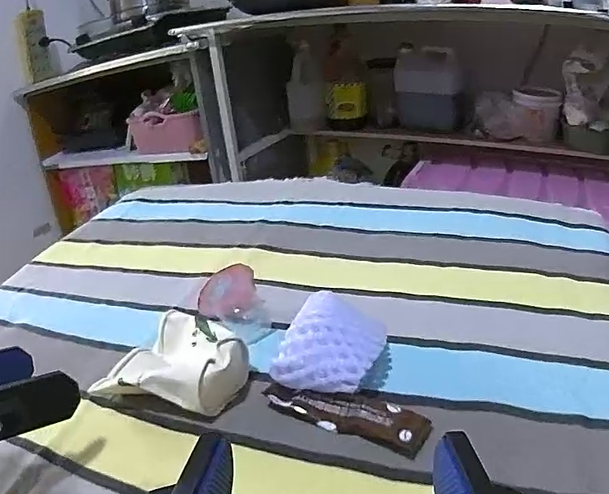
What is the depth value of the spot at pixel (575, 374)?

26.0 centimetres

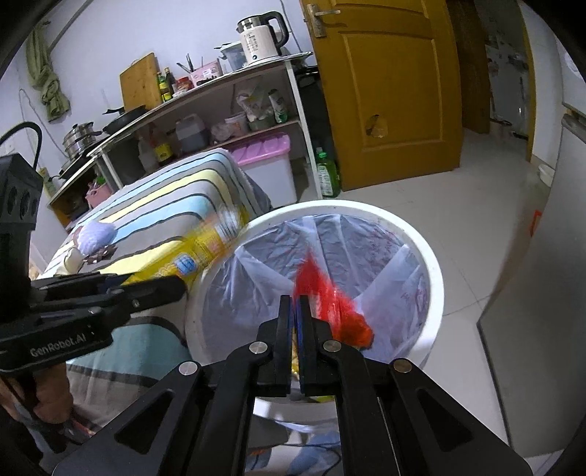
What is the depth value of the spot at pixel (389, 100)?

83.6 centimetres

